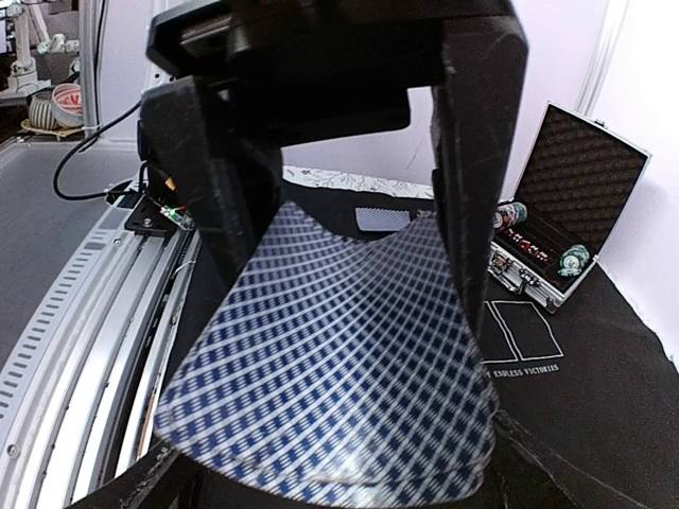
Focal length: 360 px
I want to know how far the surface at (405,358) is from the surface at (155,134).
That's roughly 7.9 centimetres.

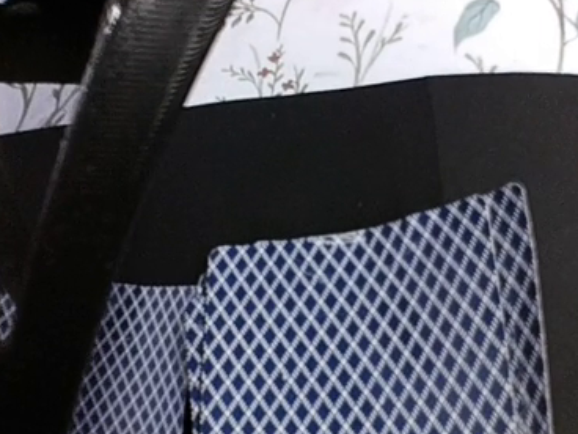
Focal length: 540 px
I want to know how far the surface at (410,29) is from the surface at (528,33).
That's roughly 3.7 centimetres.

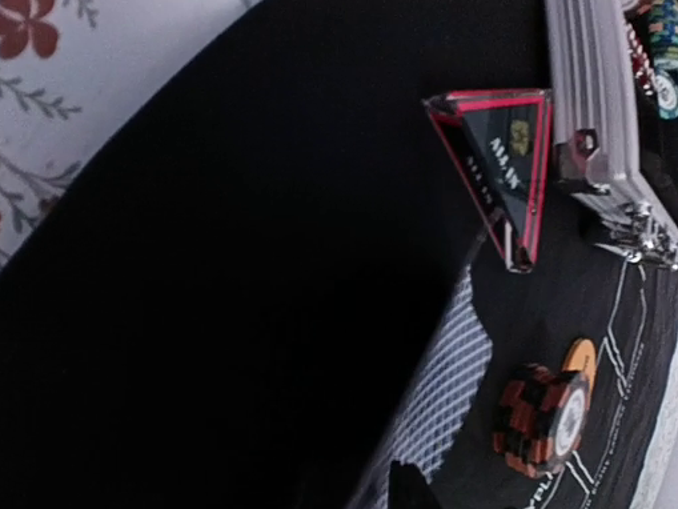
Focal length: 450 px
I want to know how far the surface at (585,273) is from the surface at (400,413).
That's roughly 14.2 centimetres.

